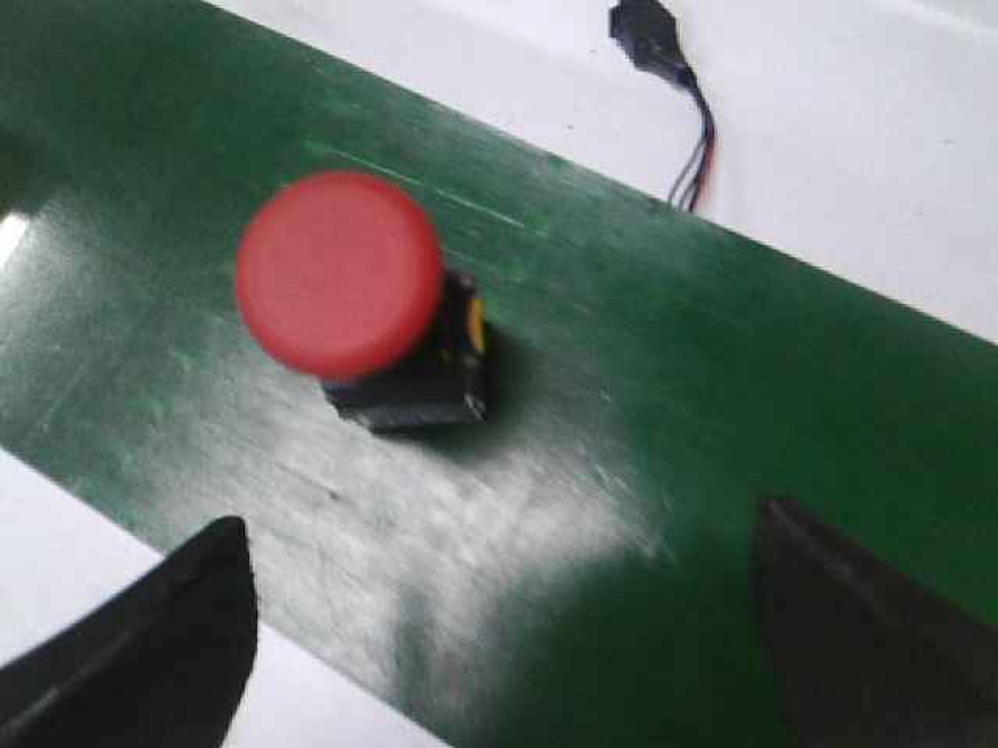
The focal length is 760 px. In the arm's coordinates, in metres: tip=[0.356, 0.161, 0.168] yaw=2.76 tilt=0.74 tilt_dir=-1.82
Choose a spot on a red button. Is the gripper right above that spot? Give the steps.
Red button: at (337, 264)
Where the gripper would land: (543, 595)
Gap right in the picture ~ -0.028 m
Gap up in the picture ~ 0.052 m
Picture right, in the arm's axes = (cos(yaw), sin(yaw)) = (cos(2.76), sin(2.76)) = (-0.928, 0.372)
Picture up, in the arm's axes = (-sin(yaw), cos(yaw)) = (-0.372, -0.928)
Move = gap right * picture right + gap up * picture up = -0.028 * (-0.928, 0.372) + 0.052 * (-0.372, -0.928) = (0.007, -0.059) m
Goal = tip + move = (0.356, 0.161) + (0.007, -0.059) = (0.363, 0.102) m
Distance to move = sqrt(0.007**2 + (-0.059)**2) = 0.059 m
Lined up (within 0.02 m)? 0.059 >= 0.02, so no
